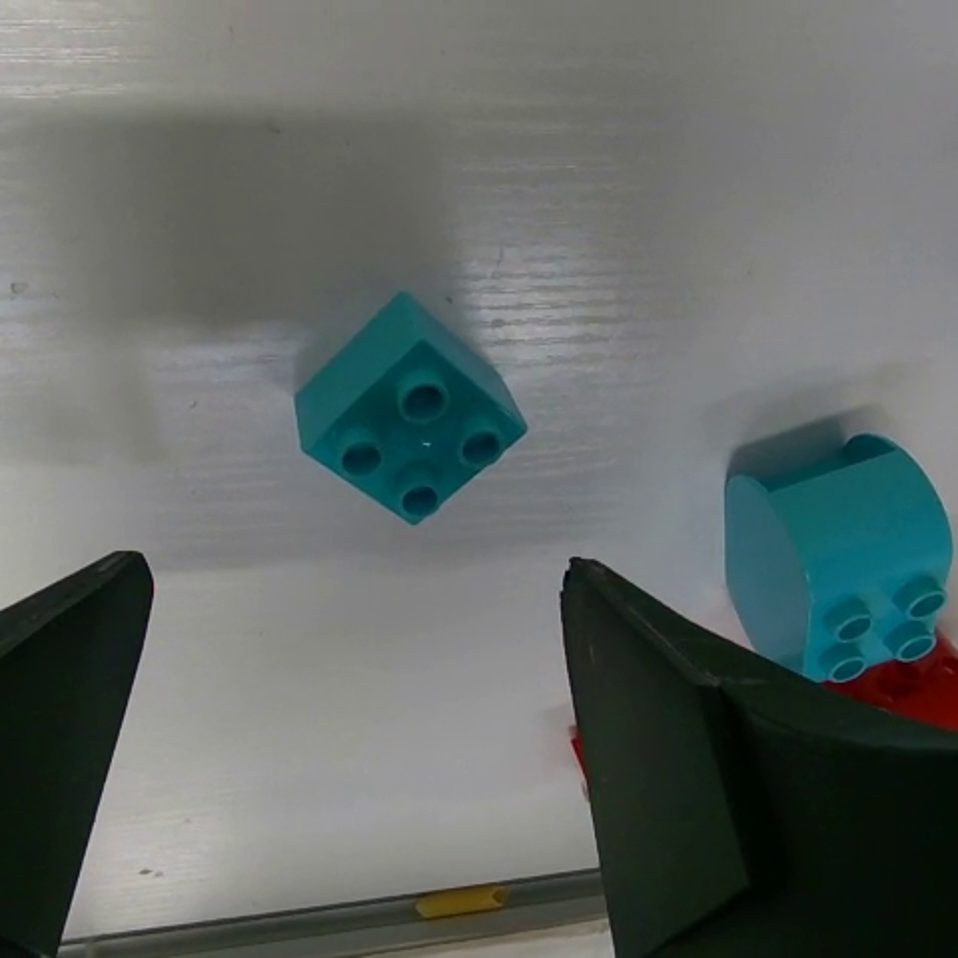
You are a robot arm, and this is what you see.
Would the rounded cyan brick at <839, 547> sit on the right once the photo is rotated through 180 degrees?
no

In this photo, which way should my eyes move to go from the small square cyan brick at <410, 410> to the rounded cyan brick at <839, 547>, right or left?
right

